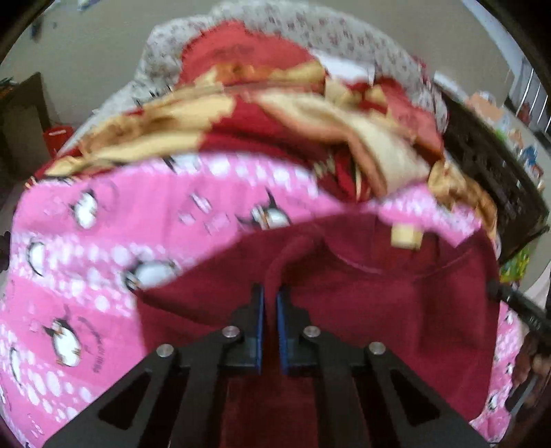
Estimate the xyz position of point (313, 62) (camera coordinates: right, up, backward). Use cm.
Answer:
(8.8, 32.1, -28.8)

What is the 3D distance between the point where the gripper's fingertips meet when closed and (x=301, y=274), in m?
0.03

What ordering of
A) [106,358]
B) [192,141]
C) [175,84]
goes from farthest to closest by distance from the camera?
[175,84] → [192,141] → [106,358]

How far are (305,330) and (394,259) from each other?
0.14 metres

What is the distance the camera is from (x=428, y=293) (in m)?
0.15

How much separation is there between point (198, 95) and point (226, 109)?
0.351 ft

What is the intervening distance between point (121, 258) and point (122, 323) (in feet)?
0.18

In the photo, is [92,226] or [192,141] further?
[192,141]

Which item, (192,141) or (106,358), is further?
(192,141)

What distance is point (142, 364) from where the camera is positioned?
5.5cm

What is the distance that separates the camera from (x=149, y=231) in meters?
0.16

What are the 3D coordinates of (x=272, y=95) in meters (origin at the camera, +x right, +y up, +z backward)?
(0.009, 0.194, -0.245)

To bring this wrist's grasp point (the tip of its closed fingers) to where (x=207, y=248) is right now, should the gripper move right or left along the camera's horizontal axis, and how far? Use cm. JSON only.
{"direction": "left", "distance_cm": 4.6}

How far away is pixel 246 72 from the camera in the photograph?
1.034 feet

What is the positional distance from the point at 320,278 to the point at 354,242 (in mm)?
44

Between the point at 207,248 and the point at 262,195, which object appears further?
the point at 262,195

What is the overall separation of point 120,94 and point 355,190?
0.82m

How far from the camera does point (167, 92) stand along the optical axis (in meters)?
0.47

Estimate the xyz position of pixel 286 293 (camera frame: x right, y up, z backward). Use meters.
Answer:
(0.011, -0.031, -0.109)

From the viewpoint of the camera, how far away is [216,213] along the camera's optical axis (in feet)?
0.57

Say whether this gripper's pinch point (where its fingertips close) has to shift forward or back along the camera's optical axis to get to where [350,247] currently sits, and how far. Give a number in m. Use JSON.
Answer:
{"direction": "forward", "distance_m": 0.030}

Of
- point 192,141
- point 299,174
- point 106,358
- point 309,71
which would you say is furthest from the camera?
point 309,71

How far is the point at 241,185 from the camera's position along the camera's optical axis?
190 millimetres

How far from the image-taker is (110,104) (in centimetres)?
44.3

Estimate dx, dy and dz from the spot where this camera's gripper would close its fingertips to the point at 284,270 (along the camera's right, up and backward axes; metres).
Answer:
(0.012, 0.013, -0.002)

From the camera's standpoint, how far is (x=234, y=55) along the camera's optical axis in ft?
1.26

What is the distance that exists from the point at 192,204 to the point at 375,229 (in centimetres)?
16.2
